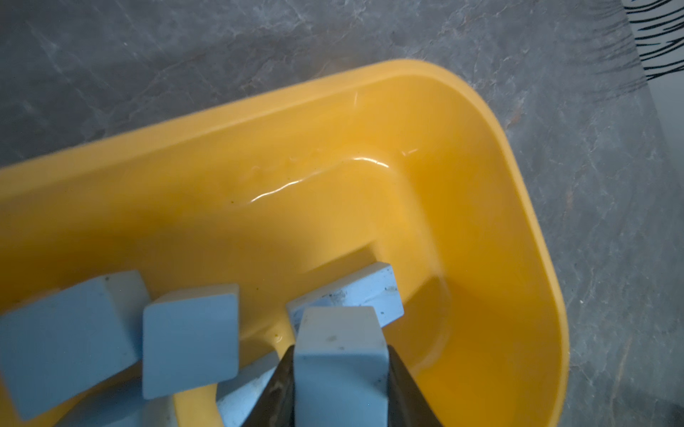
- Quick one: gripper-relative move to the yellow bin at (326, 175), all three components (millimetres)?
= 8 to the left, 44 up, 72 forward
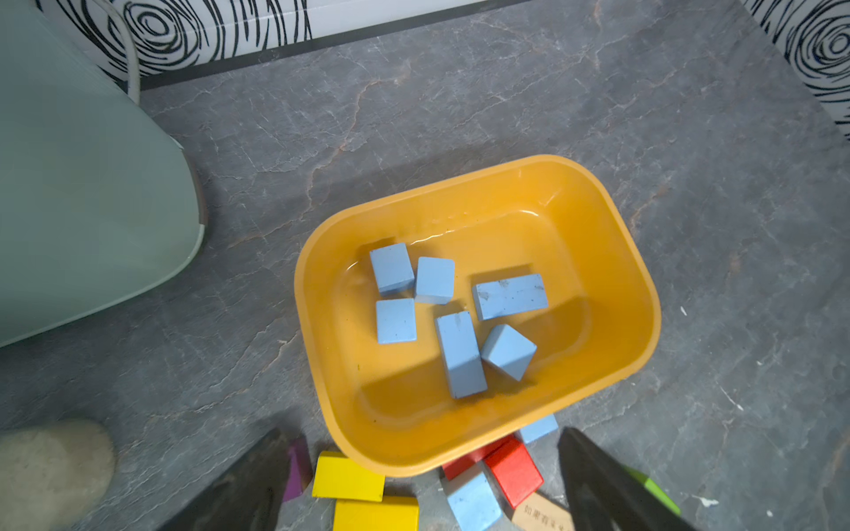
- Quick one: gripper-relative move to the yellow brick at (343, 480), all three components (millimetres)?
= 57 to the left, 136 down, 64 forward
